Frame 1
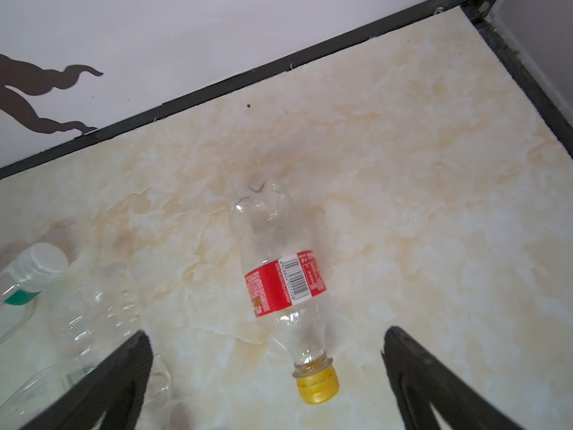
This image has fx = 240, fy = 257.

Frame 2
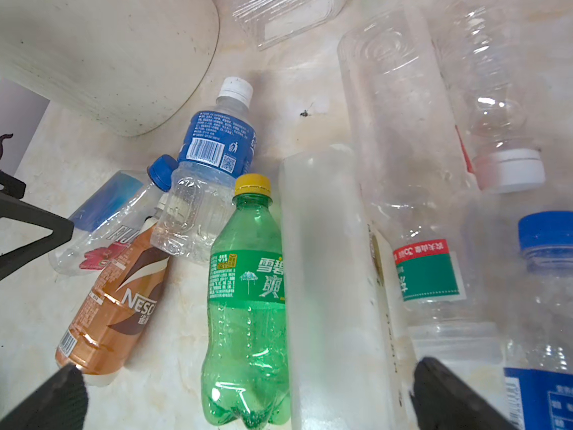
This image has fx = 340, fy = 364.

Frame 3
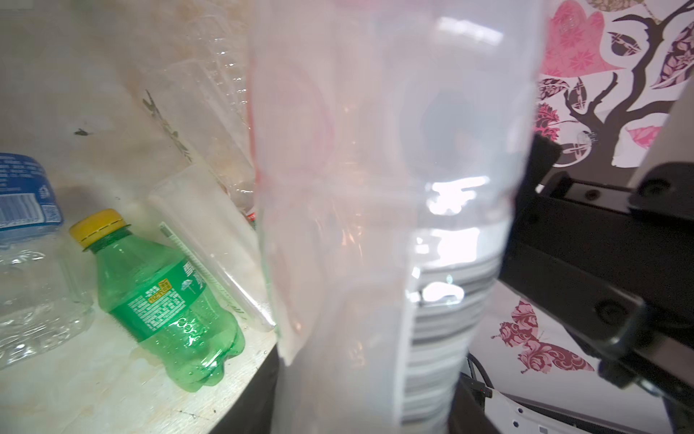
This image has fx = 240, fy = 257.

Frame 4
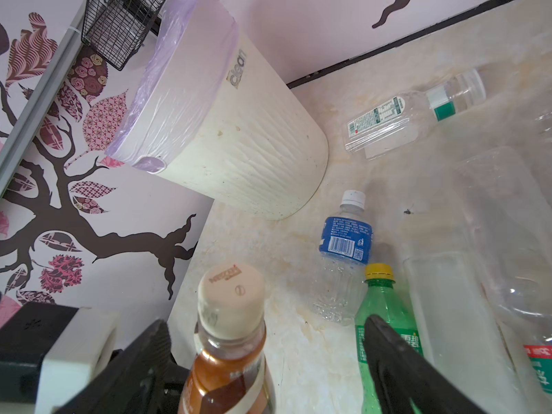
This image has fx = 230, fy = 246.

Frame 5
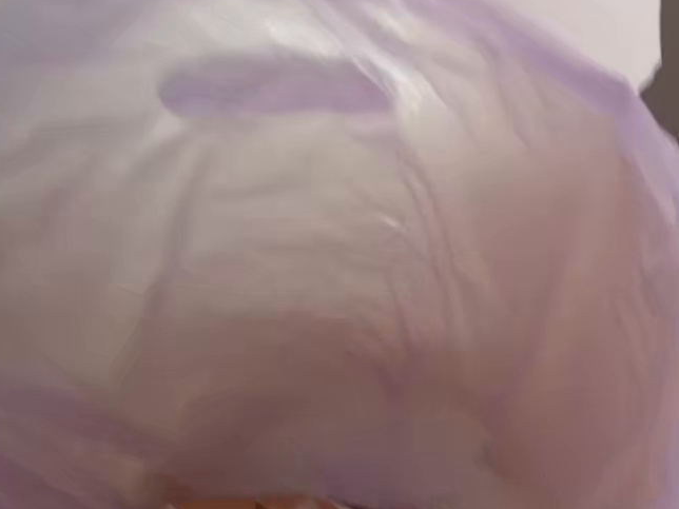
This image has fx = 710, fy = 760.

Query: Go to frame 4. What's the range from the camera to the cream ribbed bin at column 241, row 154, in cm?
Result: Its depth is about 31.7 centimetres.
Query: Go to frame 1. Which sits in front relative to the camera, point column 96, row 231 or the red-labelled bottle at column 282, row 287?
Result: Closer: the red-labelled bottle at column 282, row 287
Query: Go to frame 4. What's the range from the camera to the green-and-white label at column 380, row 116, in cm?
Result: 32.3 centimetres.
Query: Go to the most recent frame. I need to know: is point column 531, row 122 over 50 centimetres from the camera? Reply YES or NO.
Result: NO
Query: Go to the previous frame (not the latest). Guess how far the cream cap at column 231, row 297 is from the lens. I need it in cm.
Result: 11.6 centimetres from the camera.
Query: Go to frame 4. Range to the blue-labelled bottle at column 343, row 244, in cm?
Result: I'd estimate 29.5 centimetres.
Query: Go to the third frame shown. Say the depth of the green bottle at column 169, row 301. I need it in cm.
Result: It's about 19.1 centimetres away.
